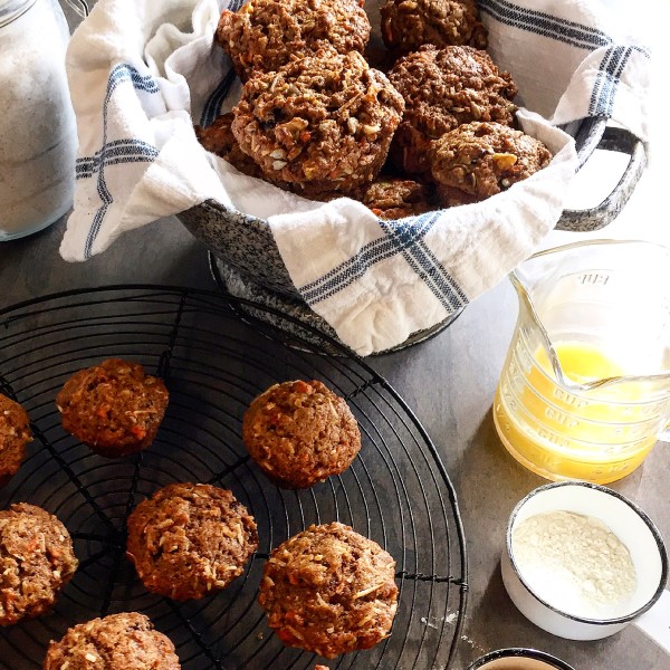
Q1. Along the viewing direction, how far away is the point at (x=270, y=499)?
[A] 74.3 cm [B] 37.8 cm
A1. [A]

Q2. Depth of the white ceramic bowl at (x=620, y=526) from the viewer?
[A] 147.3 cm [B] 70.6 cm
A2. [B]

Q3. Is the point at (x=599, y=510) out past 100 cm from the camera?
[A] No [B] Yes
A3. [A]

Q4. Looking at this photo, would you say the point at (x=668, y=469) is nearer to the camera than the point at (x=556, y=182)?
[A] No [B] Yes
A4. [A]

